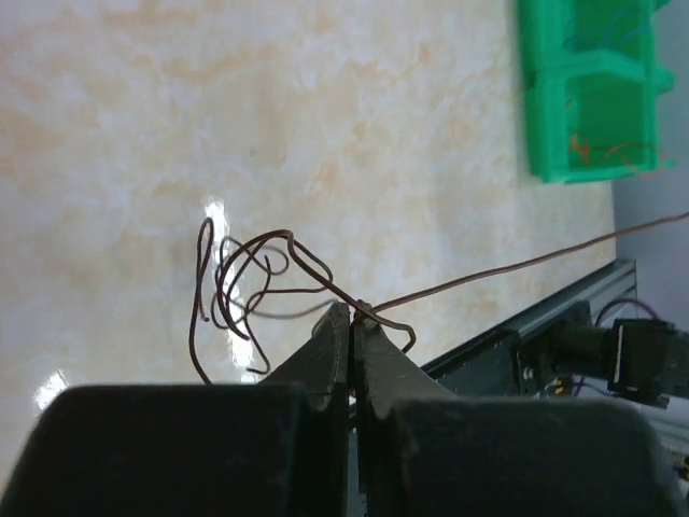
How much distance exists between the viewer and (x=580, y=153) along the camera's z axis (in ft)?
1.635

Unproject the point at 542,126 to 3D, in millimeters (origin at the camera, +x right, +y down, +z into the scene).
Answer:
(211, -146, 460)

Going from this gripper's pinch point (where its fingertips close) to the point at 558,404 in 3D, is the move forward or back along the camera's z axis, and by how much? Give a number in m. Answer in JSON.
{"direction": "back", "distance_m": 0.116}

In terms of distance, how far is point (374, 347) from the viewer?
3.98 inches

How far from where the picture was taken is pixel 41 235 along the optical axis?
0.662 ft

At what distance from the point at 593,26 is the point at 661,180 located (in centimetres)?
28.4

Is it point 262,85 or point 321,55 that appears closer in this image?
point 262,85

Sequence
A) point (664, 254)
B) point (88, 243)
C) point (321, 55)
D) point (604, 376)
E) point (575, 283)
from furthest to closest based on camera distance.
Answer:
point (664, 254), point (575, 283), point (604, 376), point (321, 55), point (88, 243)

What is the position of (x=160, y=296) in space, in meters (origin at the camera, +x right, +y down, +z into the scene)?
(-0.107, 0.021, 0.238)

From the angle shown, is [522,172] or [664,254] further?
[664,254]

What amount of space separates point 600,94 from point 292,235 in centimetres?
49.6

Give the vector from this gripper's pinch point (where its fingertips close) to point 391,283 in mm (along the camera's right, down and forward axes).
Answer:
(34, 1, 205)

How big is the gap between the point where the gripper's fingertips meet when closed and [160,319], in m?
0.141

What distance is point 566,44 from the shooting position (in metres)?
0.554

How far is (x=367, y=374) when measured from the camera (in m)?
0.084

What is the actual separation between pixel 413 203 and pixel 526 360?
0.245m

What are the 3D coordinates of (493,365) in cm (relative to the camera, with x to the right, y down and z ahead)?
(15.4, 11.4, 45.0)

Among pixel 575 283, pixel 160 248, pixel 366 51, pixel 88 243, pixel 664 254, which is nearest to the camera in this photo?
pixel 88 243

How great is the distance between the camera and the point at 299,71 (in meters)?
0.293

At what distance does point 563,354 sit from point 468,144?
0.916ft

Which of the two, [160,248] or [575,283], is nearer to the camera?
[160,248]

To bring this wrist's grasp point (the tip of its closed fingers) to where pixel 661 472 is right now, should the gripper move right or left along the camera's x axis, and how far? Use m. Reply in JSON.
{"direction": "right", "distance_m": 0.022}

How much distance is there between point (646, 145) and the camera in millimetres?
524

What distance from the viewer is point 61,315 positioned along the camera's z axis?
208 millimetres

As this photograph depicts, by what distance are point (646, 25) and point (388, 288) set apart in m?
0.477

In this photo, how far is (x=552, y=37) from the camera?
0.441 m
